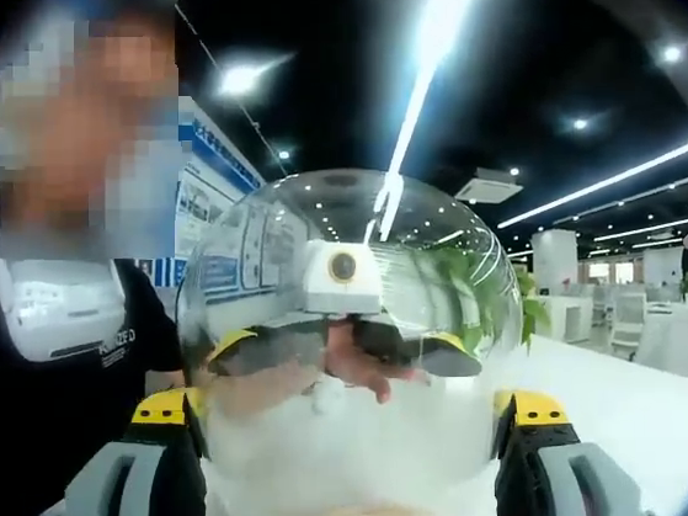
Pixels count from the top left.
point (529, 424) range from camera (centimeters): 5.7
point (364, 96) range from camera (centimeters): 229.0
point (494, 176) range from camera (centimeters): 324.9
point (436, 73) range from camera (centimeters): 183.5
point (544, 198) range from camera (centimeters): 339.7
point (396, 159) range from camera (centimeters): 325.3
